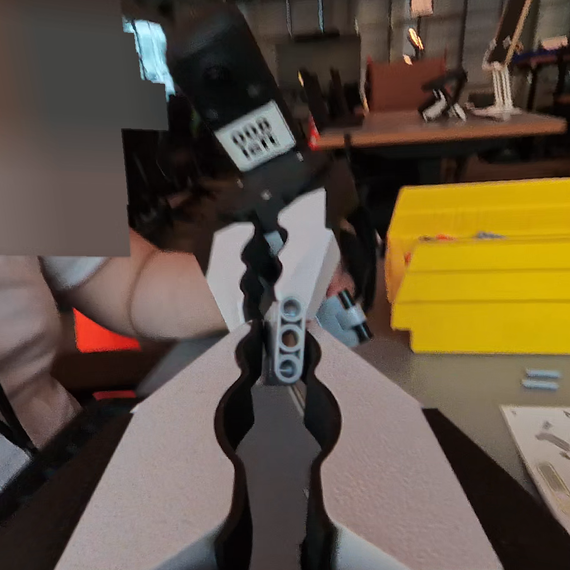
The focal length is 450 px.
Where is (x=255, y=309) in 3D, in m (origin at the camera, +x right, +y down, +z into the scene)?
(-0.013, 0.012, 0.195)

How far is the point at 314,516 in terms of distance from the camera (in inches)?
2.69

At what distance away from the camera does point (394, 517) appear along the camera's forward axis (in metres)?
0.07

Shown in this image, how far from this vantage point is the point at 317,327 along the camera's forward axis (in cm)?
12.5

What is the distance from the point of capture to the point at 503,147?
167.2cm

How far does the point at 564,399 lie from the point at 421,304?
0.12 meters

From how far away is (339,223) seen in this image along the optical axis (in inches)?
8.41

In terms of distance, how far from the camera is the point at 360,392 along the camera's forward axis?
98 mm

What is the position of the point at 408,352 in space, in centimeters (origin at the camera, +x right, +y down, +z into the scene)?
(10.8, 6.2, 38.9)

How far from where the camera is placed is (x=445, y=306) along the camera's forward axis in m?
0.36

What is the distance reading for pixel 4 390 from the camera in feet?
1.02

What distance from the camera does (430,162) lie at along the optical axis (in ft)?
5.30

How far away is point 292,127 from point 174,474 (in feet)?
0.79

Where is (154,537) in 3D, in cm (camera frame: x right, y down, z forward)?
(-2.0, 3.9, 6.3)
